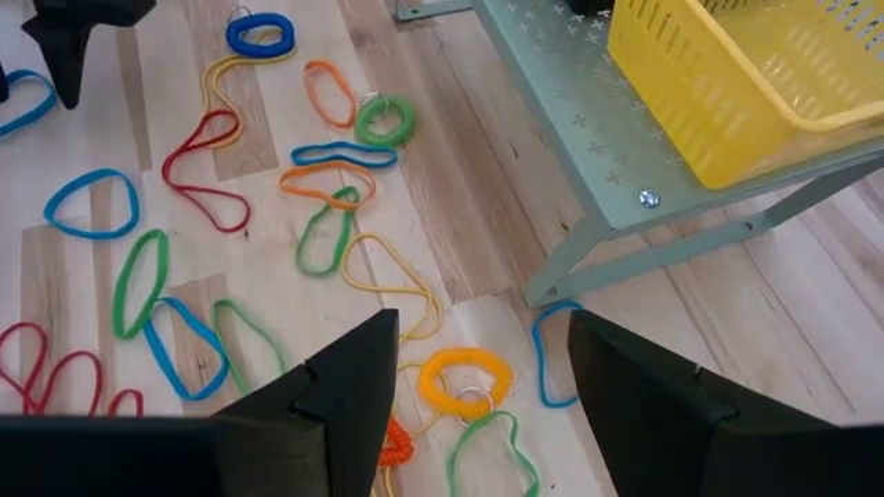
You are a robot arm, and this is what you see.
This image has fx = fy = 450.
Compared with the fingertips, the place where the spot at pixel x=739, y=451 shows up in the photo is lower.
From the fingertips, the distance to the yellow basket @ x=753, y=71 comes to 12 centimeters.
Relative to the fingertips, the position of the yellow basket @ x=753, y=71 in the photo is higher.
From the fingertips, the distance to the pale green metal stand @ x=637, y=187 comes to 12 centimeters.
